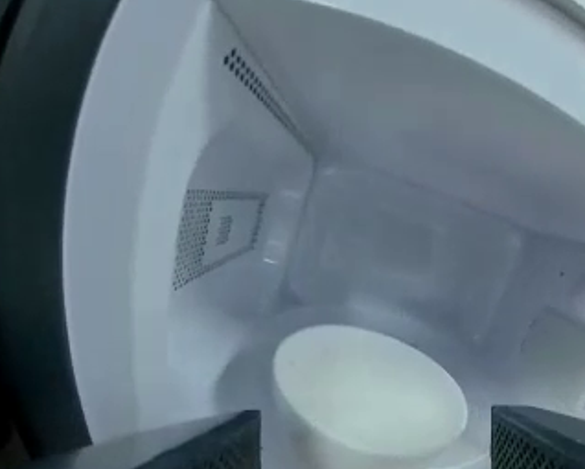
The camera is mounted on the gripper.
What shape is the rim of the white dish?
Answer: Round, looking oval from this angle
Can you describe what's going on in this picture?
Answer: The view looks into the pale interior of a microwave, with a white bowl resting near the front. Patches of small perforations are visible on the left wall. The dark, textured tips of a gripper show at the bottom edge, on either side of the bowl.
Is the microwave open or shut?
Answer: Open
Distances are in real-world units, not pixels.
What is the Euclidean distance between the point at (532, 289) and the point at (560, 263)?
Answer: ~5.1 cm
